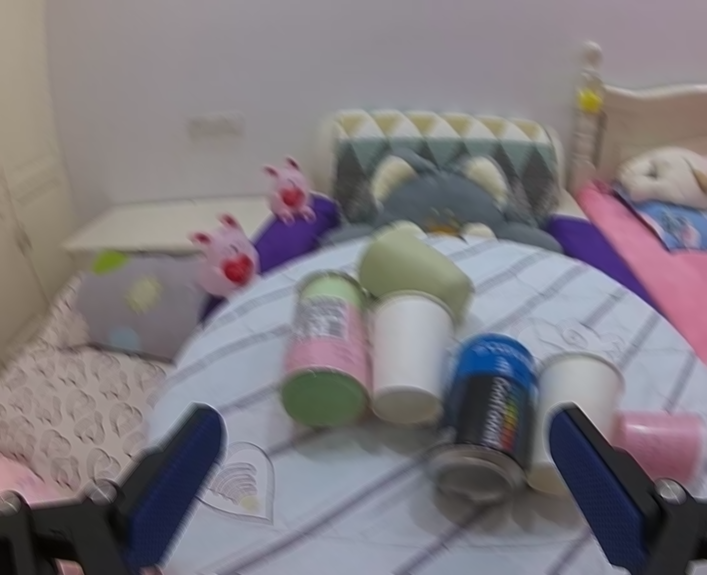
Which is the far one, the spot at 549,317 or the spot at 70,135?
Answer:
spot at 70,135
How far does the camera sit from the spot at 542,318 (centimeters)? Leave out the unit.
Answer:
37.0
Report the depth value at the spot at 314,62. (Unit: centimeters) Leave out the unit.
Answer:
108.6
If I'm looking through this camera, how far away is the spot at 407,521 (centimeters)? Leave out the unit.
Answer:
20.8
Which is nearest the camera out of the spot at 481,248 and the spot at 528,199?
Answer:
spot at 481,248
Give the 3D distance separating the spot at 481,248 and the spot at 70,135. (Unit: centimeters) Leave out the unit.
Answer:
181.4
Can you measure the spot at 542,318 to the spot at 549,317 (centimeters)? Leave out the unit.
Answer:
0.9
